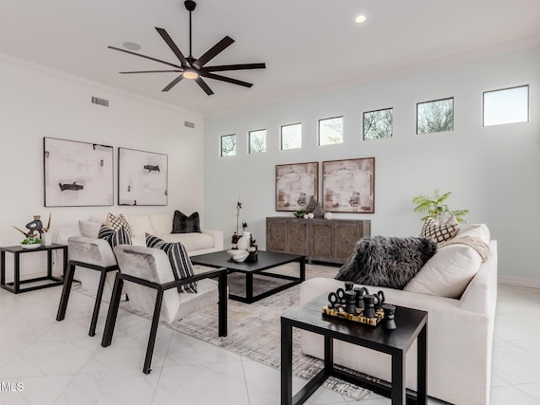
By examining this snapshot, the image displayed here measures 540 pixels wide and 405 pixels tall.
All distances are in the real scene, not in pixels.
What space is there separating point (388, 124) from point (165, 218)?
4.64m

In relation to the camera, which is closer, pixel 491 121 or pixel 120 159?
pixel 491 121

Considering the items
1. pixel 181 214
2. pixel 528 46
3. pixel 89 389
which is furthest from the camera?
pixel 181 214

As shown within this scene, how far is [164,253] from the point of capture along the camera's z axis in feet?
7.75

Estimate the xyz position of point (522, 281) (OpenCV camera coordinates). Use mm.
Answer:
(3538, 1106, 4582)

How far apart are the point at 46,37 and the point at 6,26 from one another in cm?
41

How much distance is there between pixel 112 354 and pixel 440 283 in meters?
2.40

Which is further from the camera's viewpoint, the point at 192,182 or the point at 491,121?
the point at 192,182

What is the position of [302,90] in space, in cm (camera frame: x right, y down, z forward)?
(64, -223, 635)

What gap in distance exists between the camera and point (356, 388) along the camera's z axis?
204 centimetres

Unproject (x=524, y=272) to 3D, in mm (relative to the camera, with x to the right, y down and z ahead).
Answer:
(3558, 984, 4575)

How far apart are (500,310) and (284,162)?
438cm

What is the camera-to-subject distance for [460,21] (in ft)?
13.0

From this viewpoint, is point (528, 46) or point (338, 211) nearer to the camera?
point (528, 46)

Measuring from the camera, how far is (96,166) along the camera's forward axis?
5739mm

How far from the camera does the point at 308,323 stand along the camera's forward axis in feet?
5.27

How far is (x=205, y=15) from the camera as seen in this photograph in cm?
370

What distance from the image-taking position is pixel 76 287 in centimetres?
428

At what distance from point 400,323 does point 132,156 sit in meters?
6.05

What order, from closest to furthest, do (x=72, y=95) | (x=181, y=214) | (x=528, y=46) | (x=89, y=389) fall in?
(x=89, y=389), (x=528, y=46), (x=72, y=95), (x=181, y=214)

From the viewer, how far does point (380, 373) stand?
204cm

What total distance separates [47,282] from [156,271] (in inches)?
136

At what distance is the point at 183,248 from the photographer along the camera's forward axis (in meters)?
2.52
